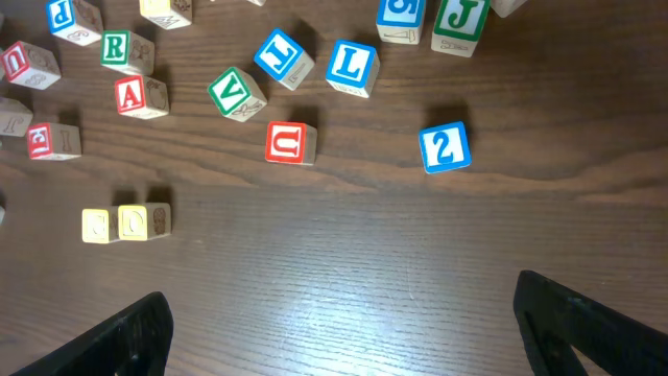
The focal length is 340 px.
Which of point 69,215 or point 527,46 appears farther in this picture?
point 69,215

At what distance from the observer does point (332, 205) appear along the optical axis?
10.88 inches

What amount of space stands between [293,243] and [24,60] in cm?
31.0

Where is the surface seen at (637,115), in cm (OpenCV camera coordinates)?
(20.4, -4.7, 22.3)

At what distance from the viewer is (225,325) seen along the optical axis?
0.304 m

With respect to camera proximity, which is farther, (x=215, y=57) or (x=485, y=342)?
(x=215, y=57)

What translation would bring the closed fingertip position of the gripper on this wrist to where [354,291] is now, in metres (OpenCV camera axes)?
(0.020, 0.050, 0.179)

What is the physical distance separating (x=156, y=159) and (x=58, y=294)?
18.8 centimetres

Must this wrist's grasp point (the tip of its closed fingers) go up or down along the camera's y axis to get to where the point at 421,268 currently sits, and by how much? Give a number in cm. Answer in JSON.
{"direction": "down", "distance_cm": 2.8}

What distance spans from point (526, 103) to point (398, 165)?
0.100 meters

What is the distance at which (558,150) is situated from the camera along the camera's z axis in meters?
0.235

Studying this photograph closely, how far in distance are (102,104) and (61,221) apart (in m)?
0.131

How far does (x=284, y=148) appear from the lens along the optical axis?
25.3cm

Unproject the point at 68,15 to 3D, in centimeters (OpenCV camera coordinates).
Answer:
(-23.6, -15.4, 30.2)

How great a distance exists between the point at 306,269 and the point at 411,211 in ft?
0.326

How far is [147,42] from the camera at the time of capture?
306mm

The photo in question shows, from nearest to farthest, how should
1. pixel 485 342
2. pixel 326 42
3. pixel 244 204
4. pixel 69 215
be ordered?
pixel 485 342
pixel 326 42
pixel 244 204
pixel 69 215

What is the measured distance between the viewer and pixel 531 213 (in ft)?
0.787

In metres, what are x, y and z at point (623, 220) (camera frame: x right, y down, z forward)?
(0.198, 0.023, 0.226)

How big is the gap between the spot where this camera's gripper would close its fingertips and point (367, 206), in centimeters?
17.8

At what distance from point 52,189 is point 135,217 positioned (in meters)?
0.140

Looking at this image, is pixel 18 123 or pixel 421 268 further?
pixel 18 123

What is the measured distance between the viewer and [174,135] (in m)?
0.312

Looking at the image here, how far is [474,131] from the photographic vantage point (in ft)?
0.814

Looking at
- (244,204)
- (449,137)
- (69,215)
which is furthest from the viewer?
(69,215)

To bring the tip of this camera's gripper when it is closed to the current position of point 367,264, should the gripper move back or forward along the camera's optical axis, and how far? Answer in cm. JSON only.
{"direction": "forward", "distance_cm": 17.6}

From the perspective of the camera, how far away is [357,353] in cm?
27.4
